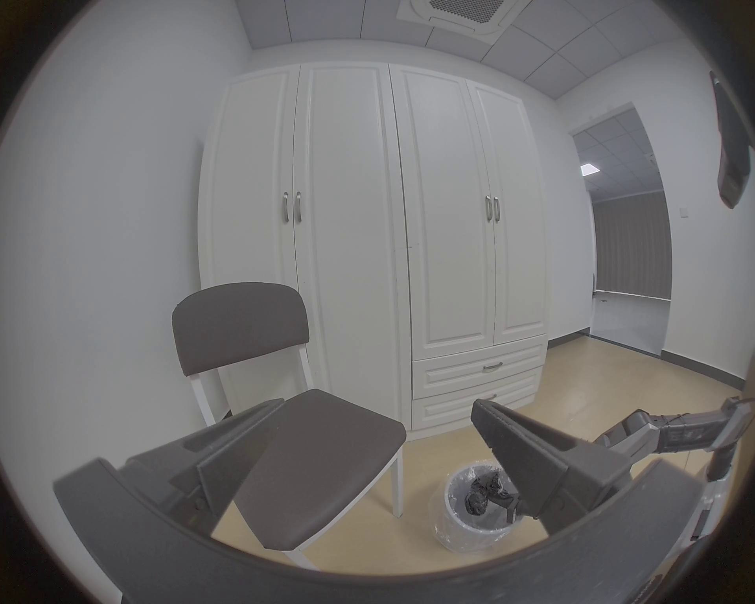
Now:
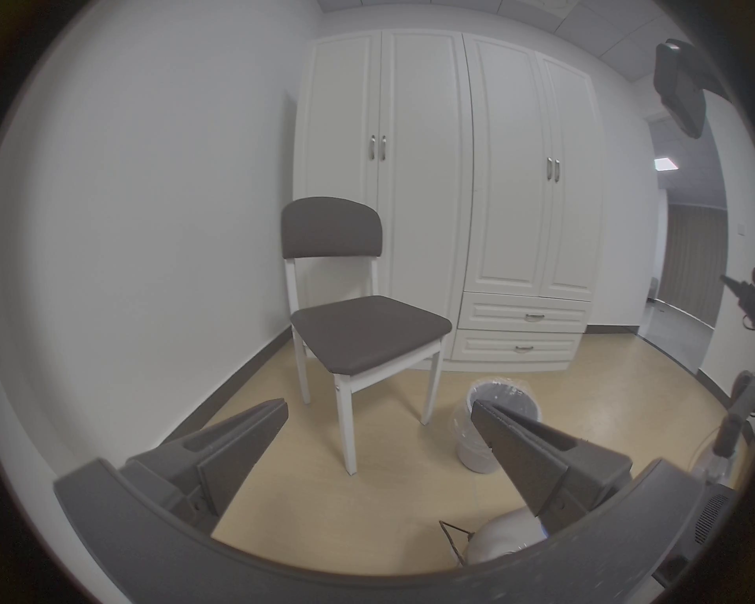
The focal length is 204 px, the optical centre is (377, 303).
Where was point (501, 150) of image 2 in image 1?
[436, 196]
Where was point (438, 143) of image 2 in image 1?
[363, 196]
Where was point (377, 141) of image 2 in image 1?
[291, 199]
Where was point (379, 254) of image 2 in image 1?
[306, 341]
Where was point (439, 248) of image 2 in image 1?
[378, 320]
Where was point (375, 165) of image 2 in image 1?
[290, 229]
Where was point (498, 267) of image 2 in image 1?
[446, 327]
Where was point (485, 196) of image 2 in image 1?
[422, 252]
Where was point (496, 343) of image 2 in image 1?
[457, 402]
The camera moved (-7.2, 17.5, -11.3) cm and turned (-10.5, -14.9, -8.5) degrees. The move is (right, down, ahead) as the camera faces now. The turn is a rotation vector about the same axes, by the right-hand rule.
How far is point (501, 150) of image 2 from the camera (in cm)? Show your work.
In image 1: (436, 196)
Lens distortion: too large to triangulate
Depth by eye ≈ 65.6 cm
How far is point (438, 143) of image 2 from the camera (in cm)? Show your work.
In image 1: (363, 196)
Lens distortion: too large to triangulate
Depth by eye ≈ 69.3 cm
